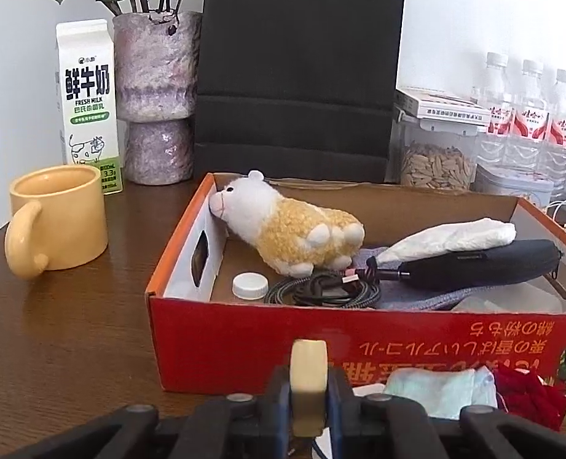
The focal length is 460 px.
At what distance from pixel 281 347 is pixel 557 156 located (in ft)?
1.939

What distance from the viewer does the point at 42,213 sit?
36.6cm

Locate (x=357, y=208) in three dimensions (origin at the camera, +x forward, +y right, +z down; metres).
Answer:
(0.452, 0.073, -0.021)

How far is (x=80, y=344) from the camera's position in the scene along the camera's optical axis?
0.303 meters

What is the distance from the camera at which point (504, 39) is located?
0.600 metres

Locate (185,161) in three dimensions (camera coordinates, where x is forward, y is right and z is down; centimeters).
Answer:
(62.9, -13.7, -9.6)

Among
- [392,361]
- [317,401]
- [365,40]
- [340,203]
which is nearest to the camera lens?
[317,401]

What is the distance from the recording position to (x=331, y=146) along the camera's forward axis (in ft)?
1.911

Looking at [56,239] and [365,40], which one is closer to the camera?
[56,239]

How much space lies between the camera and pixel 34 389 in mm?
255

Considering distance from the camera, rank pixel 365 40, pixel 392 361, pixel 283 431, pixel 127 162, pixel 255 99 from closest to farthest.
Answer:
pixel 283 431 → pixel 392 361 → pixel 365 40 → pixel 255 99 → pixel 127 162

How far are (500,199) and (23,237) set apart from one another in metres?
0.455

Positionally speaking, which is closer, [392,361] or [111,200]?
[392,361]

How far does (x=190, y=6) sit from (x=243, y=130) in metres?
0.219

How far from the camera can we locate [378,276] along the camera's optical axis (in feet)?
1.166

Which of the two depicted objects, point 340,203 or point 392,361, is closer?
point 392,361

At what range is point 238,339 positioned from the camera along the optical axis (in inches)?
9.60

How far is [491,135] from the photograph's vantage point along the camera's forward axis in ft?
2.024

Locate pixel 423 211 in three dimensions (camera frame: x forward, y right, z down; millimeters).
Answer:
(451, 142, -20)

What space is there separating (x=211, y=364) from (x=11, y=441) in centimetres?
13.3

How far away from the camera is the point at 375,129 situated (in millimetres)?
567

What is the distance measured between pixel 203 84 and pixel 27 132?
381mm

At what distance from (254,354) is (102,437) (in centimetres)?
17.3
